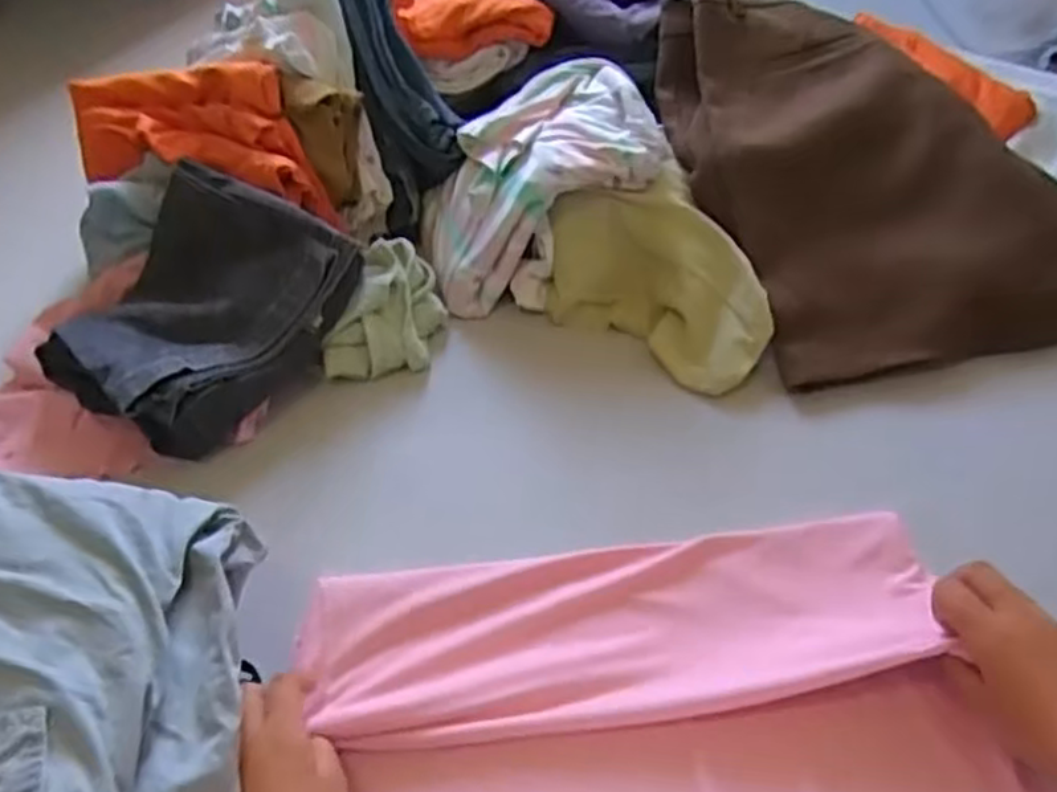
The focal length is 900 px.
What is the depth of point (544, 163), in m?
0.755
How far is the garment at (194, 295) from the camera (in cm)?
75.4
